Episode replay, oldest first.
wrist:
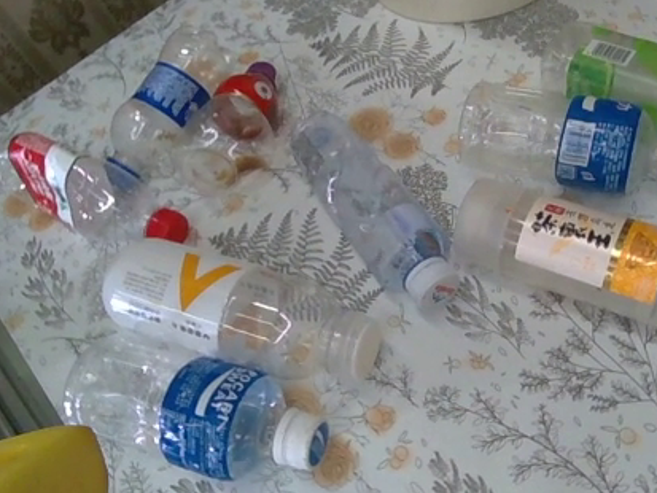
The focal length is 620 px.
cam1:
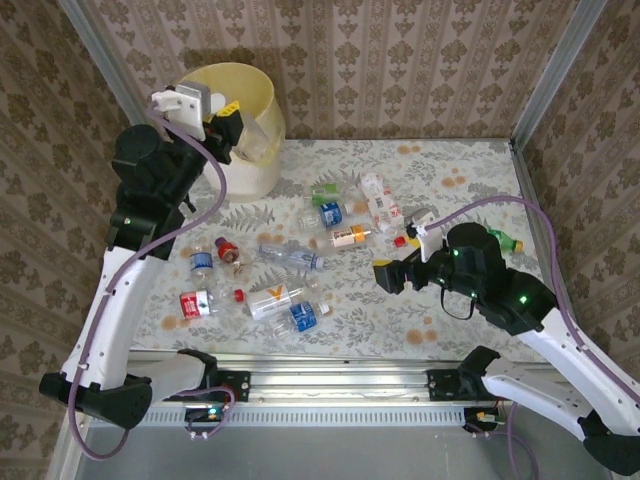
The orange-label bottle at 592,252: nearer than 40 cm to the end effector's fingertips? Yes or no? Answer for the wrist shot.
yes

